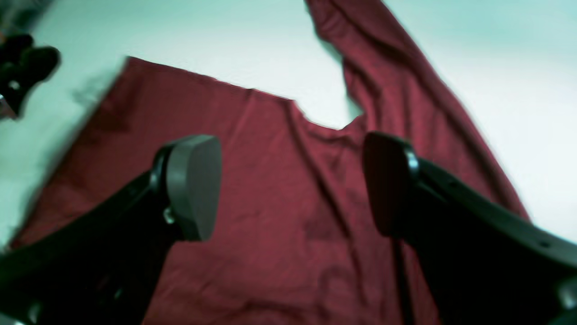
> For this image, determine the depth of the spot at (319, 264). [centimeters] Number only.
26.2
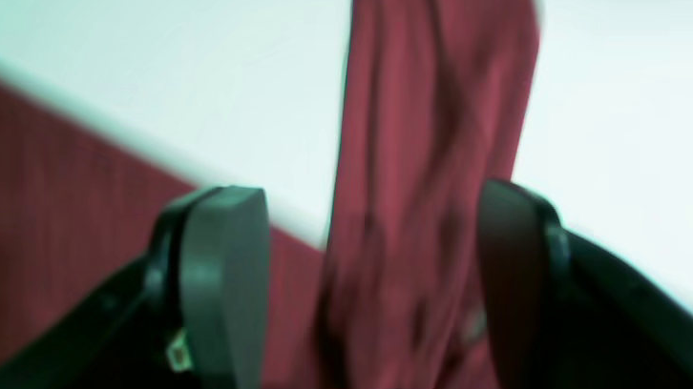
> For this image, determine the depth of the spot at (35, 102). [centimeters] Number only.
26.7
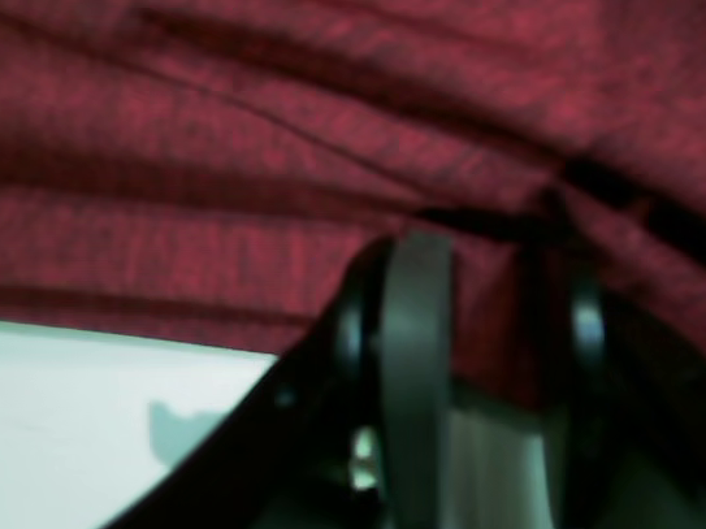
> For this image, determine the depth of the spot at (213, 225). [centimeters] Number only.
12.5
